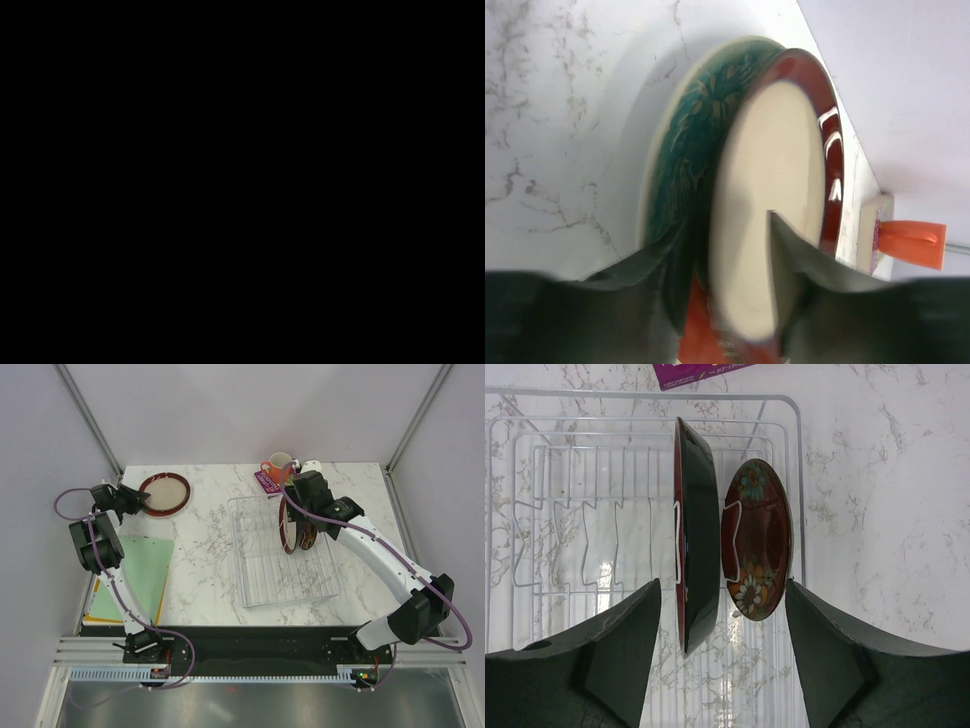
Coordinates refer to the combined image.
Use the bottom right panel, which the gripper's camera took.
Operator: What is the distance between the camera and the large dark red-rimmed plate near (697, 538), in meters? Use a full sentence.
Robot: From the viewpoint of this photo, the large dark red-rimmed plate near (697, 538) is 0.179 m away.
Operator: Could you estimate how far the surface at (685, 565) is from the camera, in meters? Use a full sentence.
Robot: The camera sees the surface at (685, 565) at a depth of 0.176 m.
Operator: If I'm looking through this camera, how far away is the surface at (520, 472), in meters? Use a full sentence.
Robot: The surface at (520, 472) lies at roughly 0.362 m from the camera.
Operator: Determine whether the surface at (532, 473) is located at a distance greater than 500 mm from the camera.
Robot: no
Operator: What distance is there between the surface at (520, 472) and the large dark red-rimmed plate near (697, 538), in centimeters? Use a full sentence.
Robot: The direct distance between the surface at (520, 472) and the large dark red-rimmed plate near (697, 538) works out to 31.1 cm.
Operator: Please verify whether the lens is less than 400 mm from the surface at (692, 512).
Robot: yes
